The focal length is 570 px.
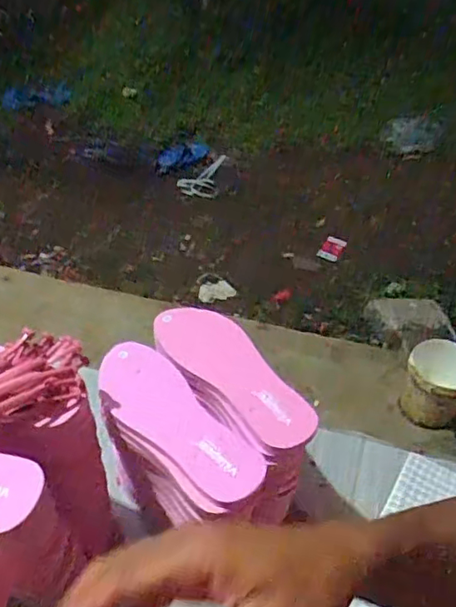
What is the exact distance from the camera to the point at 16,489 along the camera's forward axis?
498mm

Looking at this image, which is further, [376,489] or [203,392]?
[376,489]

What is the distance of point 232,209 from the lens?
134.0 centimetres

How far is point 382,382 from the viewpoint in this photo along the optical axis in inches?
47.50

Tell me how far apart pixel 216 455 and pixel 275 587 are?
0.378 metres

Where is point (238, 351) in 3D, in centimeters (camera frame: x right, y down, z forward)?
(1.2, 5.8, 68.0)

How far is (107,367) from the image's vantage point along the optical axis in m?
0.668

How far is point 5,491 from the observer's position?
49.7 centimetres

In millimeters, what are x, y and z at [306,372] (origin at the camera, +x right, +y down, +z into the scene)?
(169, 148, 1215)

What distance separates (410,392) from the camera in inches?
38.72

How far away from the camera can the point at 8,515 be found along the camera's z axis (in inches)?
18.98

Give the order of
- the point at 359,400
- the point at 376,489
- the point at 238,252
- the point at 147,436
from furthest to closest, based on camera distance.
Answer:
the point at 238,252 > the point at 359,400 > the point at 376,489 > the point at 147,436

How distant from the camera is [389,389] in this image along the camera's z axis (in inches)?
47.47

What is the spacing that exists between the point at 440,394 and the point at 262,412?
0.476 meters

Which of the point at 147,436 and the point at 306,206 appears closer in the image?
the point at 147,436

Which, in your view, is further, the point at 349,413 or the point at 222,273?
the point at 222,273

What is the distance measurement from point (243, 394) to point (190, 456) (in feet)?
0.329

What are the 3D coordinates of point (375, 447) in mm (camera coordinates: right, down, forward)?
(228, 223, 859)

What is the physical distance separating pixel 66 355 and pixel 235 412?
193mm

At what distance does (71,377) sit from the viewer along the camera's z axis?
571 mm

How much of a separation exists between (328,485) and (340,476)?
2.5 cm

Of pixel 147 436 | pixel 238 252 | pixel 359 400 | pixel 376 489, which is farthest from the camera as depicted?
pixel 238 252

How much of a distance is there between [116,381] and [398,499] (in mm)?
453
